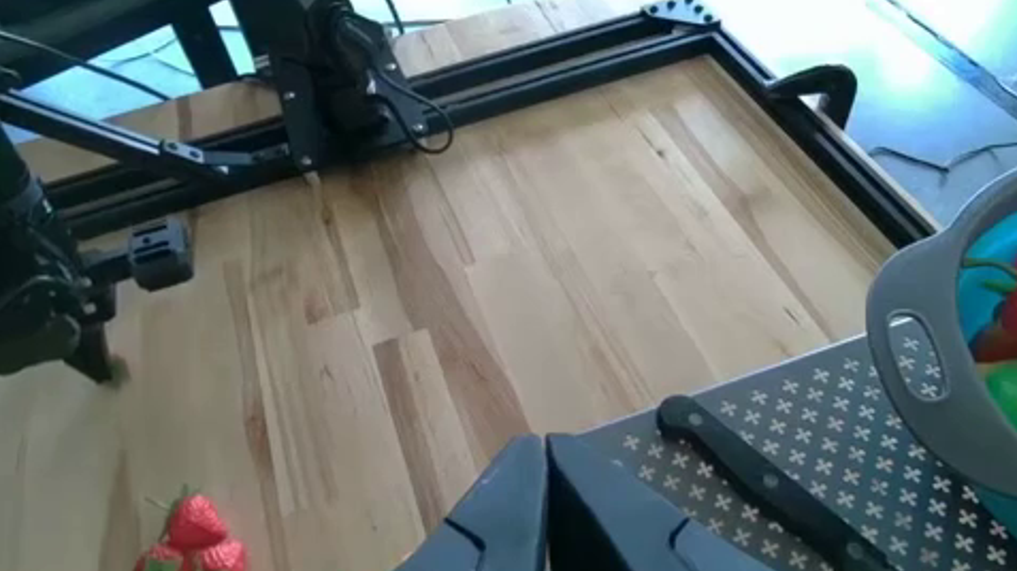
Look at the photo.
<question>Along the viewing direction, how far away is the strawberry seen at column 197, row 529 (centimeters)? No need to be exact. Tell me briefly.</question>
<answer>43 cm from the camera.</answer>
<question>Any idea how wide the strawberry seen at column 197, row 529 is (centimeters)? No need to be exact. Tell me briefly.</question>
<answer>The strawberry seen at column 197, row 529: about 4 cm.</answer>
